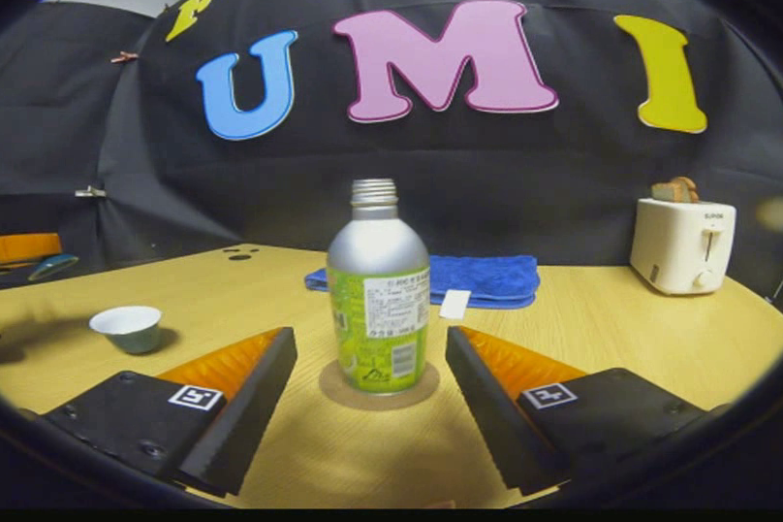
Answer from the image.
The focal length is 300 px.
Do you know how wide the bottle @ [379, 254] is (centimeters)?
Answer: Somewhere near 6.0 centimeters.
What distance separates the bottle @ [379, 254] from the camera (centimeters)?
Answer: It's about 16.1 centimeters away.
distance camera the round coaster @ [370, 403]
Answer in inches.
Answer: It's about 7.3 inches away.
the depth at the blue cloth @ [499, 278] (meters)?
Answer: 0.390 meters from the camera.
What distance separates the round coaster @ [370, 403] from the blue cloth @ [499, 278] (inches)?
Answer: ~11.3 inches
